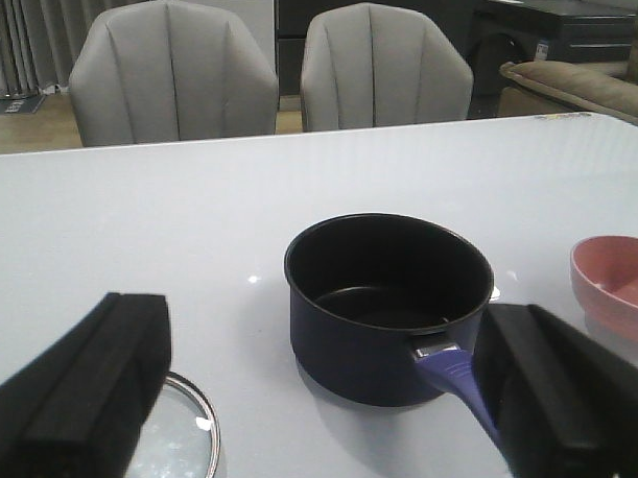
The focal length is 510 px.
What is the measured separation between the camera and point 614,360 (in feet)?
0.259

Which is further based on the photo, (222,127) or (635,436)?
(222,127)

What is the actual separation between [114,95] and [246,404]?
3.298 feet

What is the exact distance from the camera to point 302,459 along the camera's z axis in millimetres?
368

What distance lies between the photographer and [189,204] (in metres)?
0.691

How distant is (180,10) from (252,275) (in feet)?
3.211

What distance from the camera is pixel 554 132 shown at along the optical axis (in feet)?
3.229

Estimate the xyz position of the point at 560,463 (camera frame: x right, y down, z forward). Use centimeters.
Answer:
(3.3, 3.1, 7.2)

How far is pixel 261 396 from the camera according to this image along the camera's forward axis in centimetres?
41.5

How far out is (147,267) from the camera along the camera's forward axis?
56.1 centimetres

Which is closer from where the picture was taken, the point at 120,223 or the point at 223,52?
the point at 120,223

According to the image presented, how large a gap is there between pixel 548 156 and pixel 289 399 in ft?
2.233

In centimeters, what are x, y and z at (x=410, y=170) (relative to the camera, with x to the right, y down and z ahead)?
(14.6, -10.9, 80.9)

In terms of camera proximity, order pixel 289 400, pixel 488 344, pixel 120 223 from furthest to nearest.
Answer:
1. pixel 120 223
2. pixel 289 400
3. pixel 488 344

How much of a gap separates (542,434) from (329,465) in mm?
316

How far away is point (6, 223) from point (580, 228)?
71.8 cm

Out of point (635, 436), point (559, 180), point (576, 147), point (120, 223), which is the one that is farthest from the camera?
point (576, 147)

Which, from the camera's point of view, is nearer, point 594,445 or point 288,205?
point 594,445

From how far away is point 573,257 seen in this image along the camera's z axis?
19.27 inches

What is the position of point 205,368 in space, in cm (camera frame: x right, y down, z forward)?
(-9.6, 10.9, 43.8)

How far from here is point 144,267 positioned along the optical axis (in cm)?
56.1

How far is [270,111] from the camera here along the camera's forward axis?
1265mm

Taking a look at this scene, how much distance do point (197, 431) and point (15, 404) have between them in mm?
339
